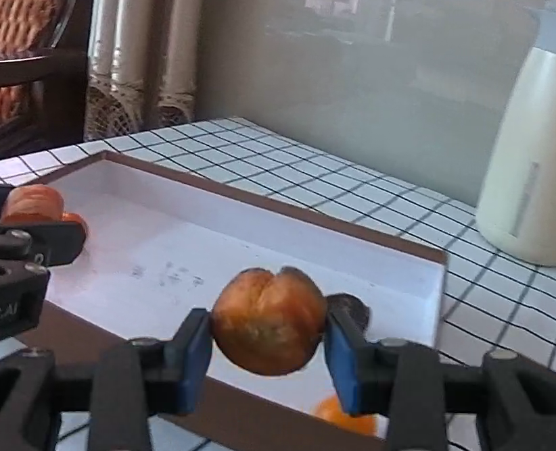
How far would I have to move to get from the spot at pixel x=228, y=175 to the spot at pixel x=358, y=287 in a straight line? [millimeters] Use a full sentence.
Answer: As the crow flies, the spot at pixel x=228, y=175 to the spot at pixel x=358, y=287 is 246 mm.
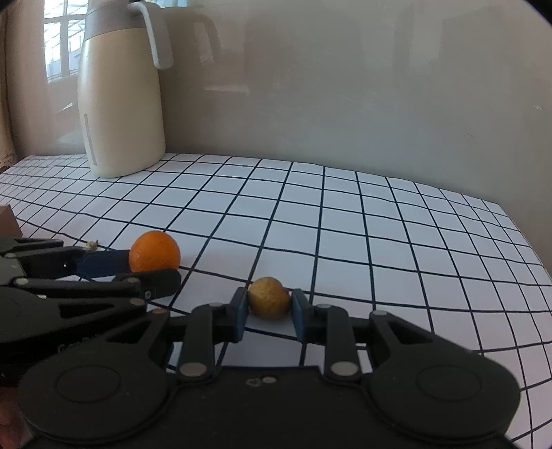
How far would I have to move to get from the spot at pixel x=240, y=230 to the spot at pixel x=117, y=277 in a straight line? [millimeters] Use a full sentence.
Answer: As the crow flies, the spot at pixel x=240, y=230 to the spot at pixel x=117, y=277 is 133 mm.
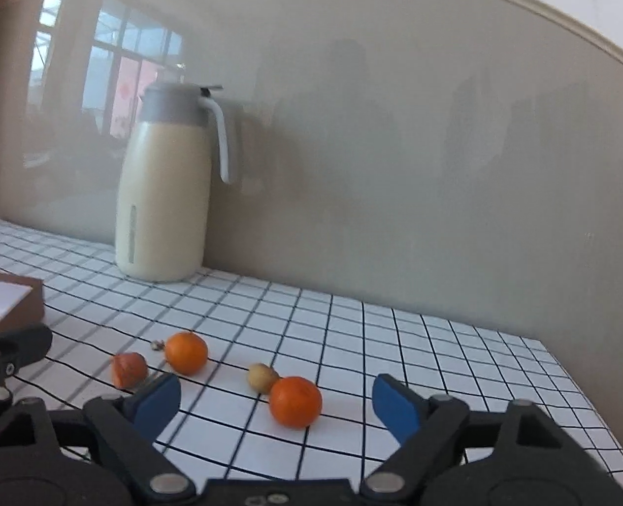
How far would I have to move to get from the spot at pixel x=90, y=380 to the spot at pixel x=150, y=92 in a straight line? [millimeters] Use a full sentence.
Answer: As the crow flies, the spot at pixel x=90, y=380 to the spot at pixel x=150, y=92 is 363 mm.
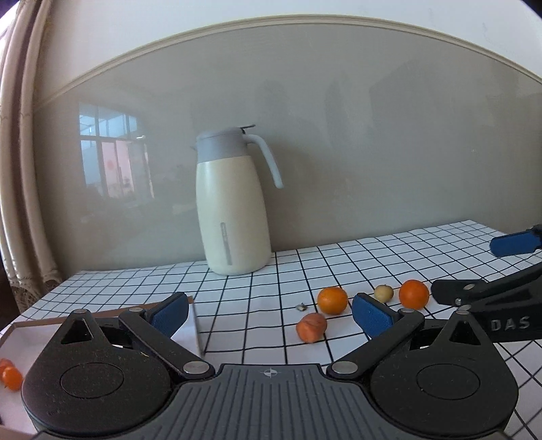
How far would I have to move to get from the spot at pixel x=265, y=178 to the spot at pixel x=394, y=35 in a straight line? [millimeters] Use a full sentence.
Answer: As the crow flies, the spot at pixel x=265, y=178 to the spot at pixel x=394, y=35 is 534 mm.
